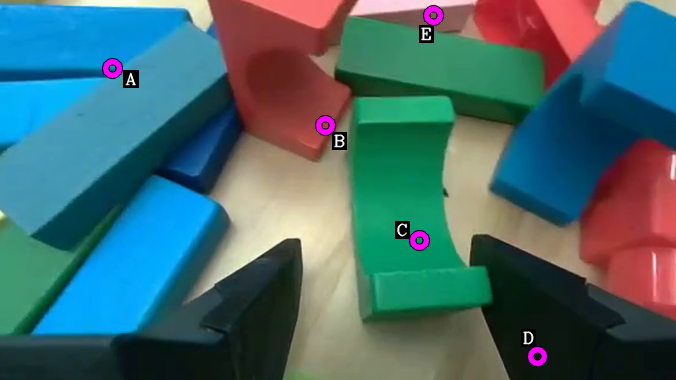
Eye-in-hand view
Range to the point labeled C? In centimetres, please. 11.1cm.
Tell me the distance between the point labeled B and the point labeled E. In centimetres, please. 6.9cm.
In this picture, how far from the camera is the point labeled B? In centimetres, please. 12.8cm.
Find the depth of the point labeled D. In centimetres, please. 7.3cm.
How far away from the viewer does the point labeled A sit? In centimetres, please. 12.6cm.
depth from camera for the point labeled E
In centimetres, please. 15.2cm.
